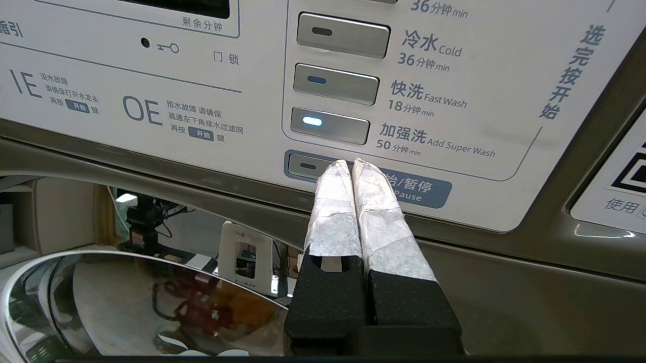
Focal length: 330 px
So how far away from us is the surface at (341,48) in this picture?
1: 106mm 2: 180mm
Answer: 1
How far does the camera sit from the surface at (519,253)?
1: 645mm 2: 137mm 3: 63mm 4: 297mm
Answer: 2
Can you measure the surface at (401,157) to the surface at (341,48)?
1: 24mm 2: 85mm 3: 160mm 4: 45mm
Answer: 4
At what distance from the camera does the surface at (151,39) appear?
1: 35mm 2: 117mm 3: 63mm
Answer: 2
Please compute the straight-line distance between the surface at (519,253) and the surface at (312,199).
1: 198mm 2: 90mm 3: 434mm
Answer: 2
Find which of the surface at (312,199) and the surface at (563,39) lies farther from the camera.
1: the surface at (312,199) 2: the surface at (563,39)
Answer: 1
